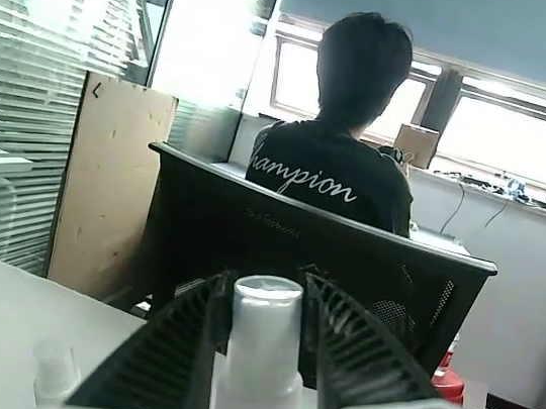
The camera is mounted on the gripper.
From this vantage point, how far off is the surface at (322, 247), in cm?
I'd estimate 63.8 centimeters.
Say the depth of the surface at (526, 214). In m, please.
Depth: 1.851 meters.
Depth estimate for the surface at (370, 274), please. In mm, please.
I'd estimate 624 millimeters.
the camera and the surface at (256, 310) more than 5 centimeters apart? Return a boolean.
true
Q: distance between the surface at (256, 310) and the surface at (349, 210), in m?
Roughly 0.648 meters in a straight line.
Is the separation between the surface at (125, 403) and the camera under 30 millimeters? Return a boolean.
false
